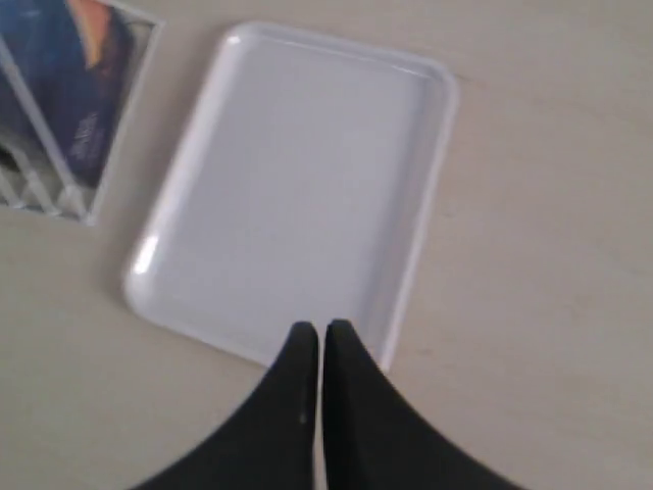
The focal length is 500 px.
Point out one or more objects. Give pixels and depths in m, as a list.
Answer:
- tray [297, 184]: 0.386 m

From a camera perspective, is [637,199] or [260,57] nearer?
[637,199]

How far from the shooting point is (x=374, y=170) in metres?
0.383

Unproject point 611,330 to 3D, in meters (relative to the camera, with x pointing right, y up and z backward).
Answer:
(0.187, -0.069, -0.331)

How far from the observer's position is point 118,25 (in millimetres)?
416

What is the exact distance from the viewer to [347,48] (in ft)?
1.351

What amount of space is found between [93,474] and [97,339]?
0.289 feet

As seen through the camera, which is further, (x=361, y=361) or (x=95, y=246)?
(x=95, y=246)

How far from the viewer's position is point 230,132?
40.5 centimetres

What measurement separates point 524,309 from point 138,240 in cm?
28.2

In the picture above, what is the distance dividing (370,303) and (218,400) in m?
0.122

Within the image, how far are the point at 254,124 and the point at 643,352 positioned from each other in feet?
1.041

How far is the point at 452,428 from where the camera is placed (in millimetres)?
322

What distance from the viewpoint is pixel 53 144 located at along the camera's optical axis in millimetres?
369

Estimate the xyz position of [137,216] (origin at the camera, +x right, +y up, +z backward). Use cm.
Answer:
(-14.6, 0.5, -39.2)

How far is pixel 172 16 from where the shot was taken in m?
0.450

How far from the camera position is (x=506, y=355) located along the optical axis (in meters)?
0.333

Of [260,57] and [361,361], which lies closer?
[361,361]
